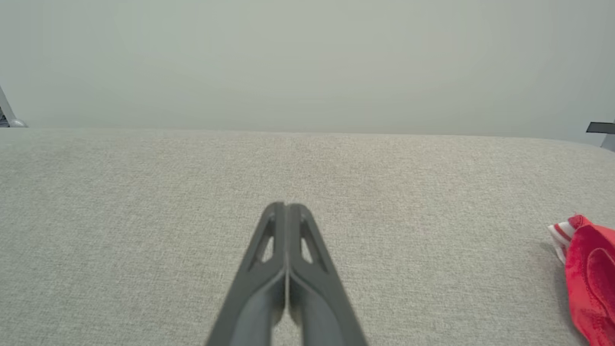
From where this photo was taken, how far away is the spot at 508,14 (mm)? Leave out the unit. 577
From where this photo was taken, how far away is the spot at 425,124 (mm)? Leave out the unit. 691
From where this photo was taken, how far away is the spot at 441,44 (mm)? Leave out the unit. 610
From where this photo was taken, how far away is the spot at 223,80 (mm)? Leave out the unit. 681
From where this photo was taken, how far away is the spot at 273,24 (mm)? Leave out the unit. 612
